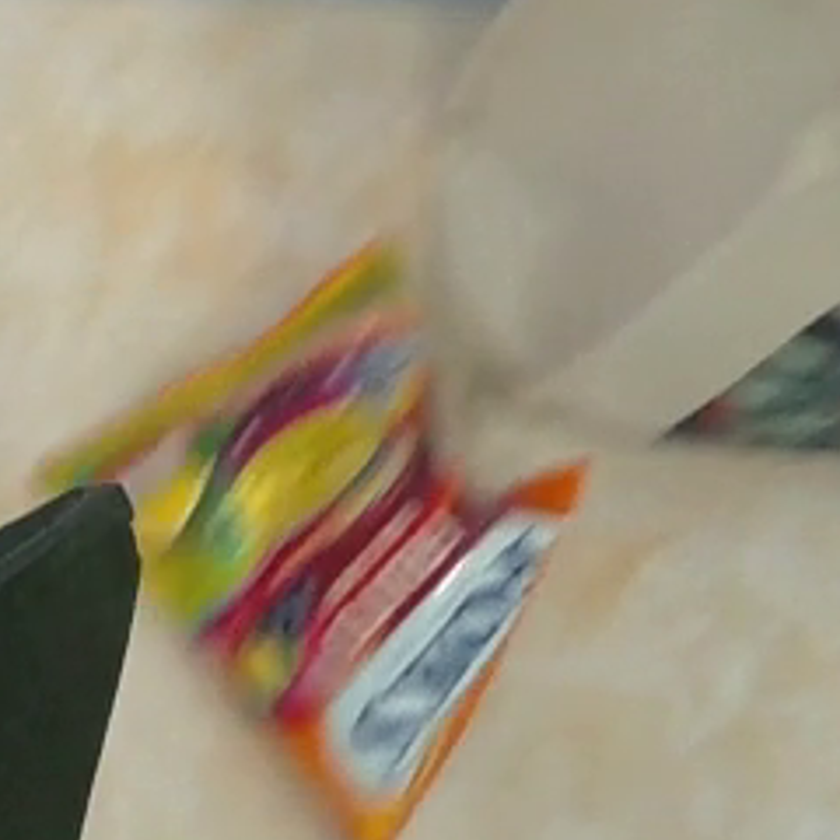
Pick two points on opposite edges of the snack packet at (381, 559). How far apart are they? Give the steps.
Actual size ≈ 13.1 cm
Edge pixels: (217, 365), (484, 680)
Size in the image = √((484 - 217)² + (680 - 365)²) = 413 px
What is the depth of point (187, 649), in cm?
42.4
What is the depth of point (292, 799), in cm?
41.4
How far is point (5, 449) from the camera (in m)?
0.432
